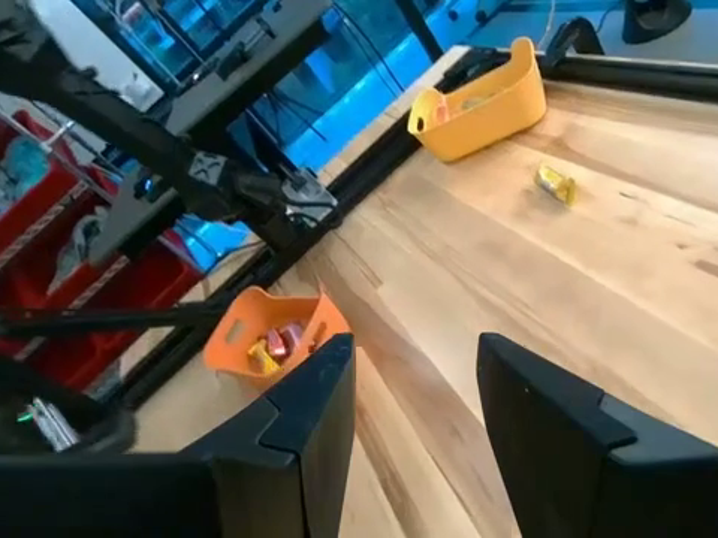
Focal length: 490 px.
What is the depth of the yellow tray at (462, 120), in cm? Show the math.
True span ≈ 14.4 cm
Edge pixels: (419, 140), (539, 73)
Span in the image = √((539 − 419)² + (140 − 73)²) = 137 px
Depth = focal length × true span / span in the image = 490 × 14.4 / 137 = 51.5 cm
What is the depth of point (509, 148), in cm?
53.7
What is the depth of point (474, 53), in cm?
68.9
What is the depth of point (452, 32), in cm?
315.6
